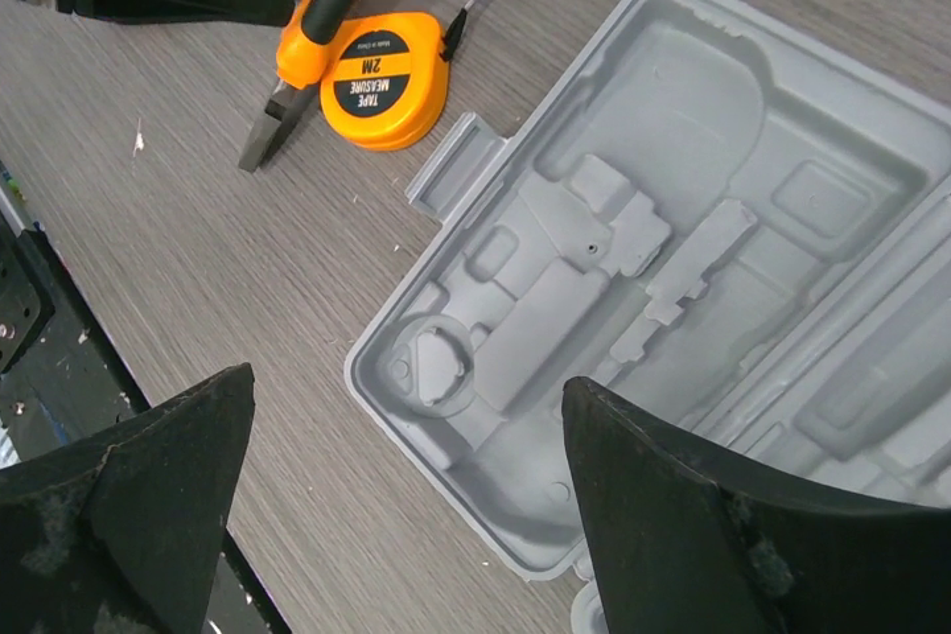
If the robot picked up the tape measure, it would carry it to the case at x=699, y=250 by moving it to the right in the frame.
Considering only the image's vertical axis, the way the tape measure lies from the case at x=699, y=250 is up.
